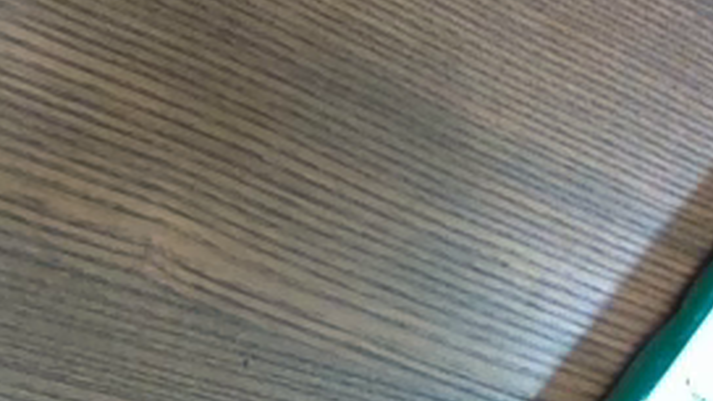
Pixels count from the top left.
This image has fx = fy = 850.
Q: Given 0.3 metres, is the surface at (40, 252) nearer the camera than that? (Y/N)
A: Y
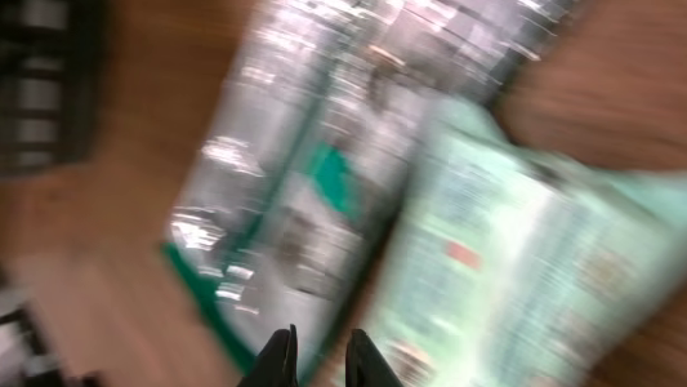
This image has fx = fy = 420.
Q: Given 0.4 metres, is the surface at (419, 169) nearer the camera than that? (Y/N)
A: Y
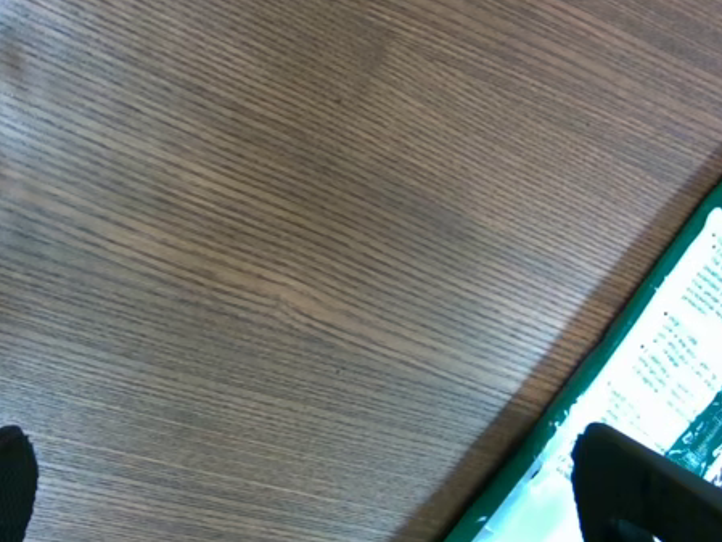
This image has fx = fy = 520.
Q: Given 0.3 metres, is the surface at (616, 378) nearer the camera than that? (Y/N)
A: Y
